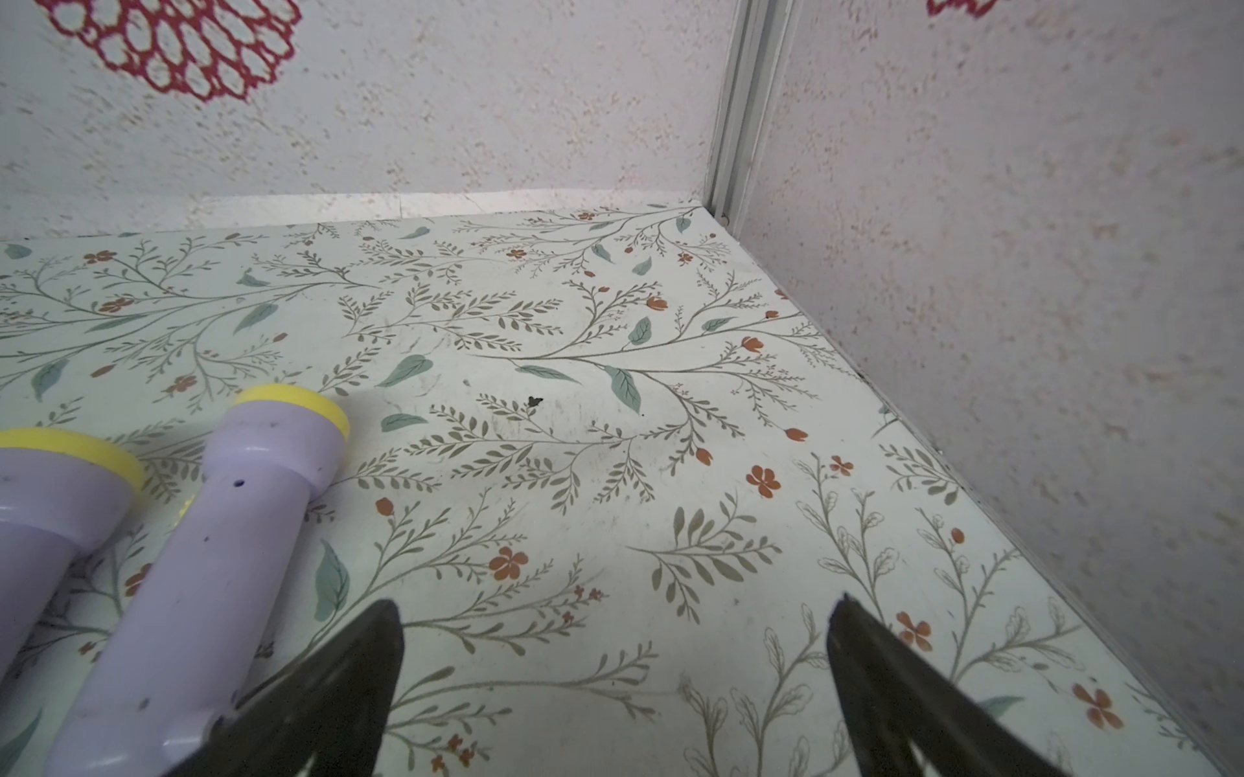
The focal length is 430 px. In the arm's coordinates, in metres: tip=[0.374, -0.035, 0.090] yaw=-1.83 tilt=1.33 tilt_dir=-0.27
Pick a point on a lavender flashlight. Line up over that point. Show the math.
Lavender flashlight: pixel (166, 678)
Going straight down, the gripper lands at: (608, 731)
Gap right in the image: about -0.132 m
Gap up in the image: about 0.003 m
Image right, in the arm's axes = (cos(yaw), sin(yaw)) = (cos(-1.83), sin(-1.83)) = (-0.256, -0.967)
Image up, in the arm's axes = (-sin(yaw), cos(yaw)) = (0.967, -0.256)
Move = gap right * image right + gap up * image up = -0.132 * (-0.256, -0.967) + 0.003 * (0.967, -0.256) = (0.037, 0.127) m
Target = tip + move = (0.374, -0.035) + (0.037, 0.127) = (0.411, 0.092) m
Distance to move = sqrt(0.037^2 + 0.127^2) = 0.132 m
Lined up before moving (within 0.02 m)? 0.132 >= 0.02, so no
